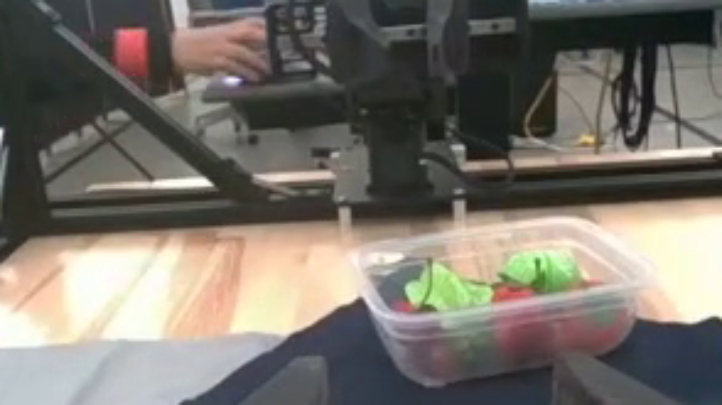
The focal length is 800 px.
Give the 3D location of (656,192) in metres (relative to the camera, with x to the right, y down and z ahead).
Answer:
(0.281, -0.009, 0.757)

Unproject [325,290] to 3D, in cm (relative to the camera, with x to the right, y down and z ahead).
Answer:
(-2.7, 6.7, 60.2)

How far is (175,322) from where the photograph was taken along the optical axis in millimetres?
566

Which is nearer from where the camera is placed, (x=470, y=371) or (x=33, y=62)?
(x=470, y=371)

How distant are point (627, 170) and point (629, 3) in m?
0.427

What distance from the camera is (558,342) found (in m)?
0.459

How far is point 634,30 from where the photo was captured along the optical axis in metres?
1.149

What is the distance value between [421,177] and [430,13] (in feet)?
0.709

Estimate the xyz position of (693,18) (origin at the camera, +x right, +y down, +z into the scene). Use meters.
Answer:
(0.479, -0.264, 1.161)

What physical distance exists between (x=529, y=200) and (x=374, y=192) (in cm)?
14.6

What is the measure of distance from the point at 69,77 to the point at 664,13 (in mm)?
823

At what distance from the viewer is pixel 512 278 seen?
19.02 inches

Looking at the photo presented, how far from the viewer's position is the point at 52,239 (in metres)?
0.761

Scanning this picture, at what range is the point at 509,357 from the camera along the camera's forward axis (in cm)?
45.6

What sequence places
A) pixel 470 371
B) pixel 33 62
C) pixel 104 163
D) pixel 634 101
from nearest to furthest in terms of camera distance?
pixel 470 371, pixel 33 62, pixel 104 163, pixel 634 101

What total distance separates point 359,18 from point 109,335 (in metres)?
0.285

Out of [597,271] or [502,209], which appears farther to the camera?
[502,209]

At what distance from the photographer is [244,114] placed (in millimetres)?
1104

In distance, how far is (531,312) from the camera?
1.446 ft

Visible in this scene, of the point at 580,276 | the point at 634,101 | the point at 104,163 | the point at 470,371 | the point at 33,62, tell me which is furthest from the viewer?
the point at 634,101

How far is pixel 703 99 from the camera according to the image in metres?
4.278

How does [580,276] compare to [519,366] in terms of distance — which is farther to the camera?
[580,276]

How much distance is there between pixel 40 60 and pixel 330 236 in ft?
1.014
